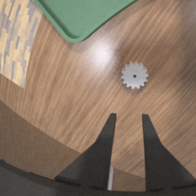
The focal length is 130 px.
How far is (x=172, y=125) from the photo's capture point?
0.273 meters

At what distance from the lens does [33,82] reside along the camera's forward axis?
11.70 inches

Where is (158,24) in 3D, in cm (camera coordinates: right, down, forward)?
(9.9, -13.1, 18.7)

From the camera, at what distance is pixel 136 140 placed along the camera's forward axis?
0.314 m

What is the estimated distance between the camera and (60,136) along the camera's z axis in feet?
1.193

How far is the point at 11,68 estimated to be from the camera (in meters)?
0.296

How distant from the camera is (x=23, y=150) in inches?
74.66

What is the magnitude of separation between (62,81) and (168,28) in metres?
0.237

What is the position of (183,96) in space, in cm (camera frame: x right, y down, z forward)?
(17.9, -0.3, 23.5)

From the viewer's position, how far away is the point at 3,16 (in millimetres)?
234

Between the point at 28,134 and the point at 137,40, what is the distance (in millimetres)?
1859

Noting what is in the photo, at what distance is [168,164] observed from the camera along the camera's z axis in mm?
61

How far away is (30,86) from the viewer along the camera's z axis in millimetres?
306

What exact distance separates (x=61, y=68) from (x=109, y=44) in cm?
11.2

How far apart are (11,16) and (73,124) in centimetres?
32.0

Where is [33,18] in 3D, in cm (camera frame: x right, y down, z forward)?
(-14.9, -16.6, 22.7)
